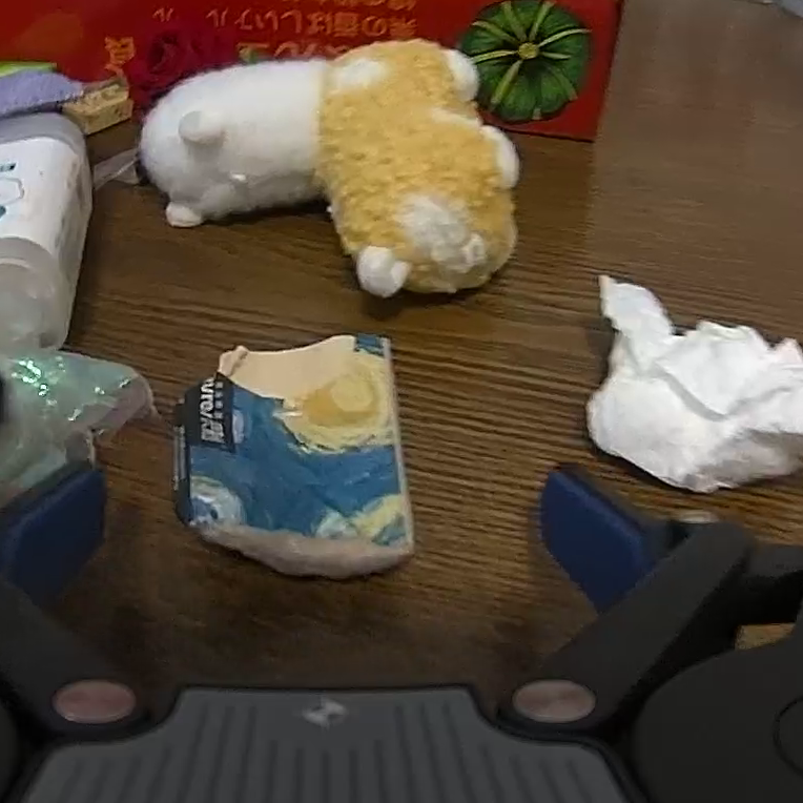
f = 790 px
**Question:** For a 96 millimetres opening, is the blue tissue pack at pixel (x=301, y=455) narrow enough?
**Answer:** Yes

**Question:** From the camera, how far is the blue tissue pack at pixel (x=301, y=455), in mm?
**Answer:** 166 millimetres

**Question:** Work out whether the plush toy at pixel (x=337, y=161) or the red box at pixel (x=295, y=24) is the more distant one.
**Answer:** The red box

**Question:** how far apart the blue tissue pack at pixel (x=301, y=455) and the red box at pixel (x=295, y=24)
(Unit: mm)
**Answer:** 226 millimetres

